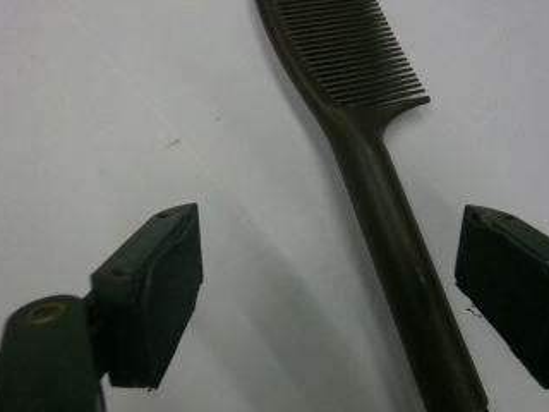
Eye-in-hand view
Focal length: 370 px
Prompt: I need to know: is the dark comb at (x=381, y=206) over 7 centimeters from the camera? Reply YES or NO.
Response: YES

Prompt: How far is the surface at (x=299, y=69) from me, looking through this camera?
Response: 14.5 centimeters.

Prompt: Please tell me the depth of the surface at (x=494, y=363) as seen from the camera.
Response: Somewhere near 12.7 centimeters.

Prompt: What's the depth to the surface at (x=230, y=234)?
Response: Approximately 13.7 centimeters.

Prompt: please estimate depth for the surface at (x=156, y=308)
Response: About 7.0 centimeters.

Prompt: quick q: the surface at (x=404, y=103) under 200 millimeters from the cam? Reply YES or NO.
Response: YES

